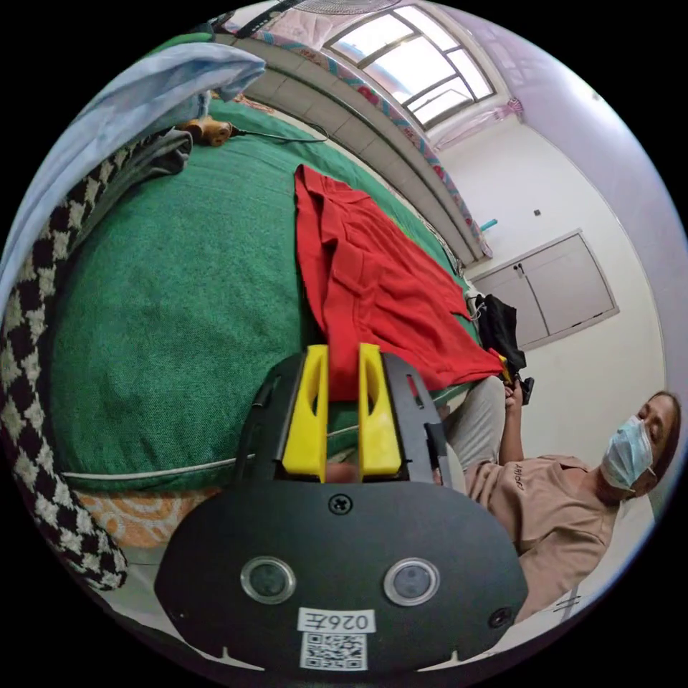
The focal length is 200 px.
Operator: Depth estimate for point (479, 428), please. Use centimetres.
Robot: 46.0
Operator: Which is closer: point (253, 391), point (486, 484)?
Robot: point (253, 391)
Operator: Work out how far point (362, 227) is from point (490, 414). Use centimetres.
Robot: 56.6
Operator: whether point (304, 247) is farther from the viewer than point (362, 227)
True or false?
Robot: False.
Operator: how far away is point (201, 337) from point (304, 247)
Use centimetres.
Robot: 14.5
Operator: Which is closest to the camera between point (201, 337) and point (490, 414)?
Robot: point (201, 337)
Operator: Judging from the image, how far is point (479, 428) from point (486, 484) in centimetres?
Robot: 18.5
